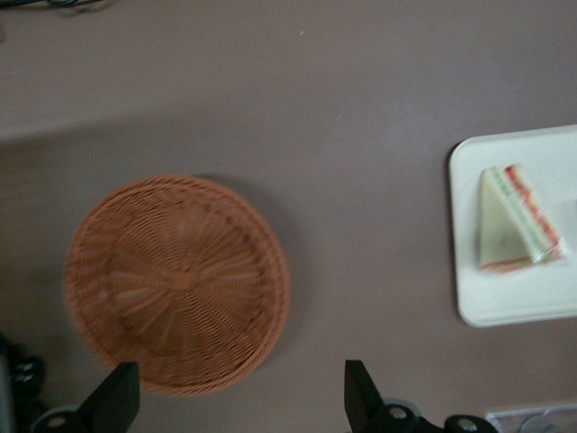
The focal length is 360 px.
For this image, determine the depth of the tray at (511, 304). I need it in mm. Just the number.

505

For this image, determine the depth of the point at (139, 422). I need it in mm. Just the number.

527

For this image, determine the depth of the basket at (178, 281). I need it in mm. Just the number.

499

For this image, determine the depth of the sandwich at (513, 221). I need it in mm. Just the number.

467

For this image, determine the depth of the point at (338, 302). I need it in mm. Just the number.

510

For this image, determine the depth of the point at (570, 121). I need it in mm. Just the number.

487

